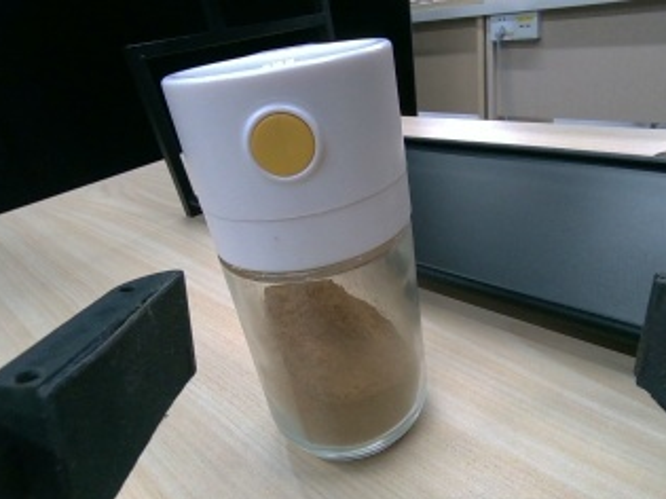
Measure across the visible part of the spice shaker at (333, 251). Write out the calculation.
Real span ≈ 5.2 cm
Opposite edges: (223, 267), (411, 240)
Apparent span = √((411 − 223)² + (267 − 240)²) = 190 px
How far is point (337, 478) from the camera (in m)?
0.16
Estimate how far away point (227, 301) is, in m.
0.27
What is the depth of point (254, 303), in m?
0.12
